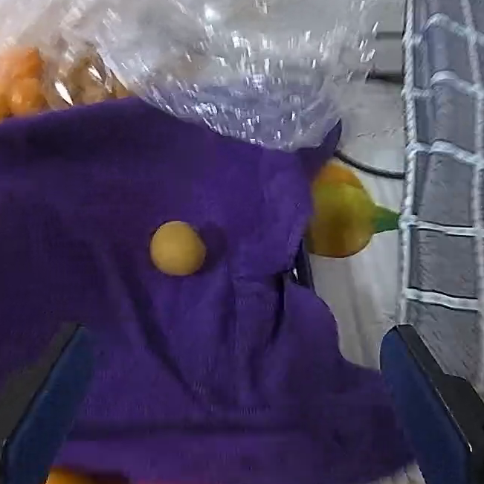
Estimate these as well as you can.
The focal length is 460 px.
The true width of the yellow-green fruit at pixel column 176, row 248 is 2.7cm.
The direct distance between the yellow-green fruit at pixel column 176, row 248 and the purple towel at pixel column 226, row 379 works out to 6.7cm.
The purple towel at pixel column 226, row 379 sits 19.7cm from the camera.
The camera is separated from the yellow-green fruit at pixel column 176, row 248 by 22.1cm.
